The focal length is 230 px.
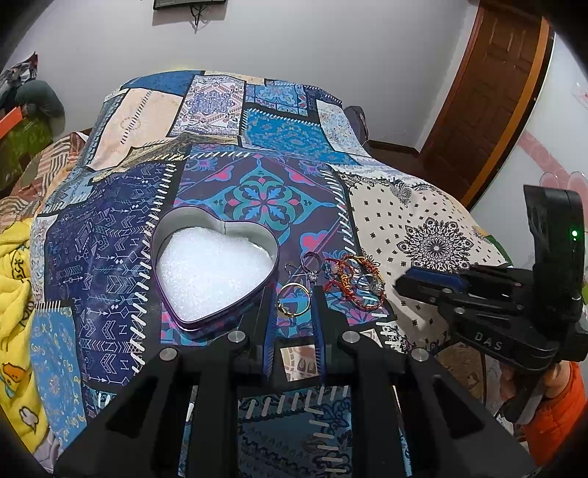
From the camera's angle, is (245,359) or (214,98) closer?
(245,359)

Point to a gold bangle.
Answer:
(293, 304)

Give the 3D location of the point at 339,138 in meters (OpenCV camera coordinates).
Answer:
(0.125, -0.279, 0.591)

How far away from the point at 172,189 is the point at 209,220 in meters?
0.077

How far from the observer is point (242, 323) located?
0.088 metres

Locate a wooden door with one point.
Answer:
(496, 92)

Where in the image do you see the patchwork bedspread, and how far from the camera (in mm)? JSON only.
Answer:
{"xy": [423, 235], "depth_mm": 272}

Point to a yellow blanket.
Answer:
[15,294]

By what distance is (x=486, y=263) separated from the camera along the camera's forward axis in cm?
20.1

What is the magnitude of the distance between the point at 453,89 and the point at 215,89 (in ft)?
6.559

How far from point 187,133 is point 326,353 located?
17.52 inches

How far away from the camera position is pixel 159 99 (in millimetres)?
430

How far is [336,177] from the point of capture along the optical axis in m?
0.292

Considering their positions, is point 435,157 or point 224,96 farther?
point 435,157

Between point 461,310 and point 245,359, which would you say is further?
point 461,310

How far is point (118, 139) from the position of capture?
33.8 cm

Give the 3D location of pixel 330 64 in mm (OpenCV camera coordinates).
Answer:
(233, -1125, 1145)

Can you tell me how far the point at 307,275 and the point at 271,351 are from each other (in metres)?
0.128

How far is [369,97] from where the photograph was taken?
141.5 cm

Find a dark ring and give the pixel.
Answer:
[309, 259]

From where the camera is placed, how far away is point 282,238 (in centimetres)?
22.0

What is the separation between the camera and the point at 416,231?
0.920 feet

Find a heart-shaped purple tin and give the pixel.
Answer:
(167, 294)
